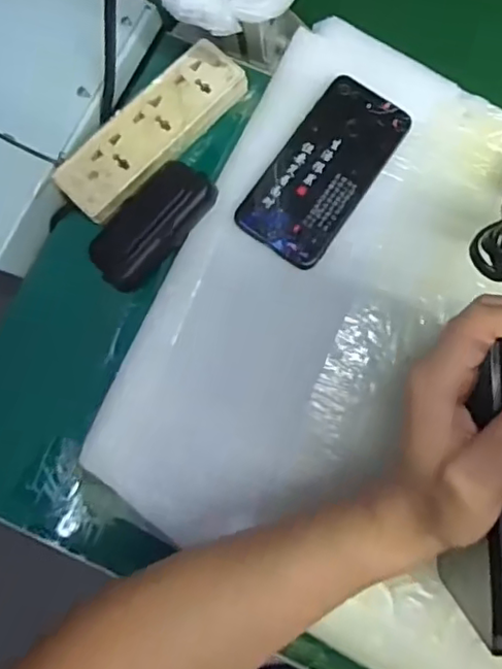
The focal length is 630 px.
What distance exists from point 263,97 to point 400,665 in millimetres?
430

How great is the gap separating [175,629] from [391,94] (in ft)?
1.32

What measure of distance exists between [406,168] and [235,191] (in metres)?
0.14

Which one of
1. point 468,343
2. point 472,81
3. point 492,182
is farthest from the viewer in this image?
point 472,81

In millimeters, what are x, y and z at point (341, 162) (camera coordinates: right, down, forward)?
(73, -139, 483)

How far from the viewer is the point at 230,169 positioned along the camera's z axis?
49.9 centimetres

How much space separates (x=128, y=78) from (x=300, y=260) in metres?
0.22

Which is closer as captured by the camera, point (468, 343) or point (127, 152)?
point (468, 343)

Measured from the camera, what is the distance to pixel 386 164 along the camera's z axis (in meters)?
0.48

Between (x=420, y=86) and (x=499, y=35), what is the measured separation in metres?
0.30

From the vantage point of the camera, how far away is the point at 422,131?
0.49 m

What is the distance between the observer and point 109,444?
49.3 cm

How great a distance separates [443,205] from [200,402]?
24.2 cm

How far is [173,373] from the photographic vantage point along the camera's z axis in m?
0.49

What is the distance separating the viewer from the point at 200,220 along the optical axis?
0.50 meters

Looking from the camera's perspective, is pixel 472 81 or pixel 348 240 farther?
pixel 472 81

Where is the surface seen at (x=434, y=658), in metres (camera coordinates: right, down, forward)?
(0.128, 0.214, 0.467)

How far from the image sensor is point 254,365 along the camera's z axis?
1.622 ft

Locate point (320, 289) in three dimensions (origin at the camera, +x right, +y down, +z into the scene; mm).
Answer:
(55, -38, 487)

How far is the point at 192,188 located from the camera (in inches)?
19.04

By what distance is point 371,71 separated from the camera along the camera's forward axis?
494mm

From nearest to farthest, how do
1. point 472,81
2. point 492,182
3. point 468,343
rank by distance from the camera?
1. point 468,343
2. point 492,182
3. point 472,81
